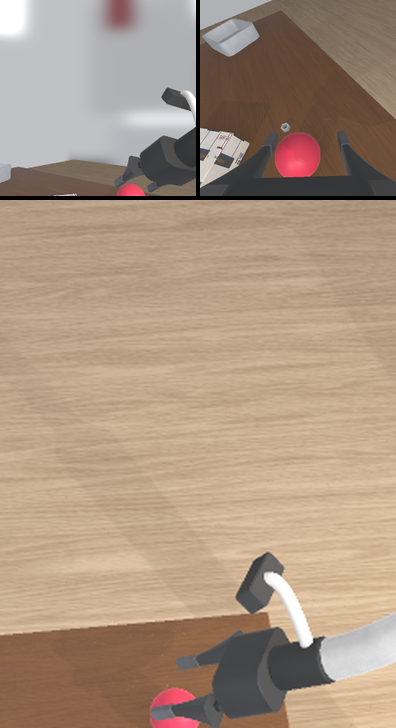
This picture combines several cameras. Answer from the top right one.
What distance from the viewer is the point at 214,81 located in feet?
1.393

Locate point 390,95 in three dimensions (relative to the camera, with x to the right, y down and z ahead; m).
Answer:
(0.822, -0.020, 1.144)

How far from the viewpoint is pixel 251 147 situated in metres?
0.252

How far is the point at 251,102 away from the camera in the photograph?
0.323 meters

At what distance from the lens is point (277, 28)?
1.704 feet

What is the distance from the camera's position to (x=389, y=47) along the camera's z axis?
1.514 metres

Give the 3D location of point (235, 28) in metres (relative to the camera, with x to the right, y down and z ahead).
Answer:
(-0.226, -0.265, 0.604)

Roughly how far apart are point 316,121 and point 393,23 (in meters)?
2.231

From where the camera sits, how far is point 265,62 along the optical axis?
40.4 cm

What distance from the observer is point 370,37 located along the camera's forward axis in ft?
5.678

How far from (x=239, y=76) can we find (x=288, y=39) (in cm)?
17.9

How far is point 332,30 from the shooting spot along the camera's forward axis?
213.5 cm

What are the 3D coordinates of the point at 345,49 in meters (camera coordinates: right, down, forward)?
(0.618, -0.612, 1.746)

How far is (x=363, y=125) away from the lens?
204 millimetres
